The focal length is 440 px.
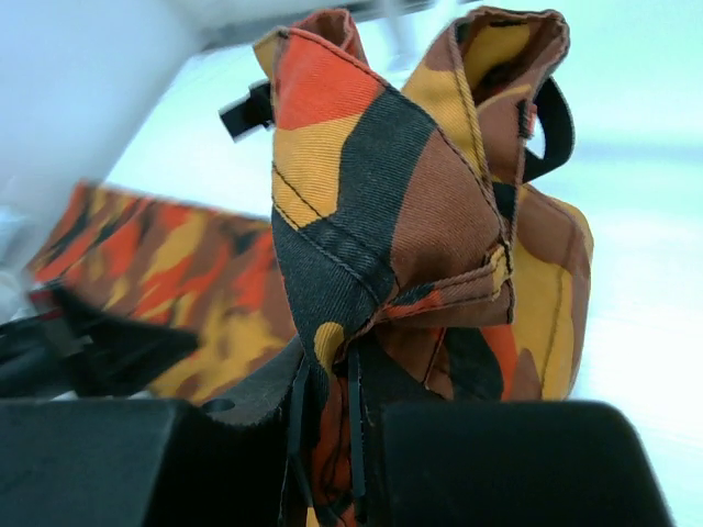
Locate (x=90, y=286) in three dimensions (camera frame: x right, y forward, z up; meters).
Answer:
(-0.355, 0.580, -0.026)

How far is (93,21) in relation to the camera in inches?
28.53

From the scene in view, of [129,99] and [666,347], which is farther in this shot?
[129,99]

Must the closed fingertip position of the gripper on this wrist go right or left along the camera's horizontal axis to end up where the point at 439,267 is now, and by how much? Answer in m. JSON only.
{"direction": "right", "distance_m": 0.026}

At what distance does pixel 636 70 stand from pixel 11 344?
0.532 metres

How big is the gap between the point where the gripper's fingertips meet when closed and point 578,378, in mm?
214

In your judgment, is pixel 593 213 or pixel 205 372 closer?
pixel 593 213

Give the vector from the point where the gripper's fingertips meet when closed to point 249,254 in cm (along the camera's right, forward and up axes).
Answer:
(-10.5, 31.3, 3.3)

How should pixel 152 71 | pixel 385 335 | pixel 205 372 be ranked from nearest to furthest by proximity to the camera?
pixel 385 335
pixel 205 372
pixel 152 71

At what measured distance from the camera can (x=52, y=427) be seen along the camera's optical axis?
3.3 centimetres

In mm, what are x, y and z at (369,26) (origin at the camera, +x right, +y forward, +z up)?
(22, 602, 335)

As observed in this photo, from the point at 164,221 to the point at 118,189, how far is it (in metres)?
0.193

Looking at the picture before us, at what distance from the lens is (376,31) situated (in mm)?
588

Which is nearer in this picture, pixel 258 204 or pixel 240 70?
pixel 258 204

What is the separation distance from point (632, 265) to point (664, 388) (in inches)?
3.41

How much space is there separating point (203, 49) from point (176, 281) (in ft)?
1.788

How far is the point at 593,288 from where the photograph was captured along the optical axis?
0.310m

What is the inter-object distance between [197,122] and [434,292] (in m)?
0.685

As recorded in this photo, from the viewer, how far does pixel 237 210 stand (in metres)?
0.532

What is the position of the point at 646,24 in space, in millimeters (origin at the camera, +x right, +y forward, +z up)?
(269, 395, 223)

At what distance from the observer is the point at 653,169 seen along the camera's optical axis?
33.0 centimetres

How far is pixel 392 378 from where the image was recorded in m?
0.089

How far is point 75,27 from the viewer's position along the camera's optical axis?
0.706 metres

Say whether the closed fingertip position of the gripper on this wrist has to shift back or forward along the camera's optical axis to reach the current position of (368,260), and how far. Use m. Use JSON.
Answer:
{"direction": "back", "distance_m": 0.052}

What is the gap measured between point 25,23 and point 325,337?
0.838 m

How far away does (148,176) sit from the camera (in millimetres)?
677

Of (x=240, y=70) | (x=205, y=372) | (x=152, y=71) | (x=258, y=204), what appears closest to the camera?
(x=205, y=372)
